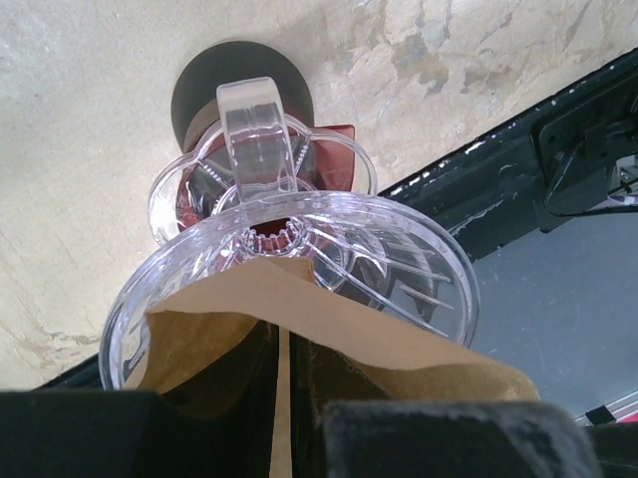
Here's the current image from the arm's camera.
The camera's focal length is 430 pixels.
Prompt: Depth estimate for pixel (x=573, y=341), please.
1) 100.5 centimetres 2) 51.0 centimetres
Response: 2) 51.0 centimetres

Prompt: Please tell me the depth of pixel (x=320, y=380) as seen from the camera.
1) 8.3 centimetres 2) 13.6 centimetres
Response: 1) 8.3 centimetres

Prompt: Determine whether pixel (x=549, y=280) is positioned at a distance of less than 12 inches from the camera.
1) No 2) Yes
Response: 1) No

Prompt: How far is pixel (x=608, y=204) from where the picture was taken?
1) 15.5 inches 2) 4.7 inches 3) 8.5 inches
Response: 1) 15.5 inches

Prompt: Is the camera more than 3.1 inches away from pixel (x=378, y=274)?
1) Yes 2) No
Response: 1) Yes

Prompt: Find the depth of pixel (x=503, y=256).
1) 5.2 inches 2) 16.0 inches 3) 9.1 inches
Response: 2) 16.0 inches

